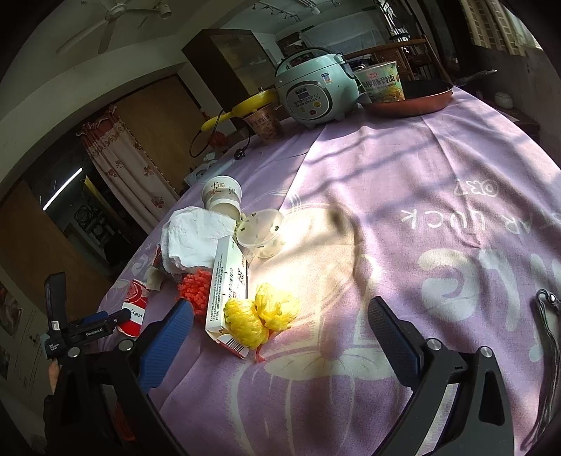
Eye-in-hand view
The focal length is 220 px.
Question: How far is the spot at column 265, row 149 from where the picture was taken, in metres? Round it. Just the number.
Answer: 0.60

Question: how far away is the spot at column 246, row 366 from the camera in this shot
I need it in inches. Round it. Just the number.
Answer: 6

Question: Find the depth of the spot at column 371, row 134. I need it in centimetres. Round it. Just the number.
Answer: 34

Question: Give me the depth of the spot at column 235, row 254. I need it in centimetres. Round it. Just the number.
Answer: 21

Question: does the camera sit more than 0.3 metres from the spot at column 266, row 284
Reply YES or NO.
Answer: NO

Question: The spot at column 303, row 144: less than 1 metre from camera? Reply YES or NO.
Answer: YES

